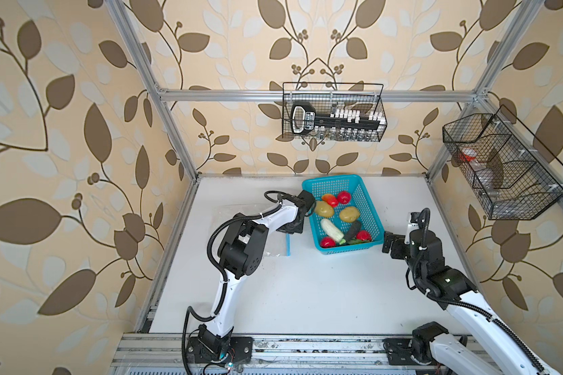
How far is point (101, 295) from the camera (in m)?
0.70
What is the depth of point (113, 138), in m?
0.73
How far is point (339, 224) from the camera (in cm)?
103.9
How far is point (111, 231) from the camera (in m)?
0.73
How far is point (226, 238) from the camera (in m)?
0.60
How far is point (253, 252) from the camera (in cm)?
56.9
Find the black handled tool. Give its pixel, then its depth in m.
(304, 118), 0.847 m
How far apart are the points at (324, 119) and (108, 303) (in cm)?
87.0
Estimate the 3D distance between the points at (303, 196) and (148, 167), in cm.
58.5
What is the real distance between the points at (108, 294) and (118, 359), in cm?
21.1
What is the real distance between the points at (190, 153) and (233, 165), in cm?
20.0
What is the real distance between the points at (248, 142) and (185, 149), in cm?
29.6
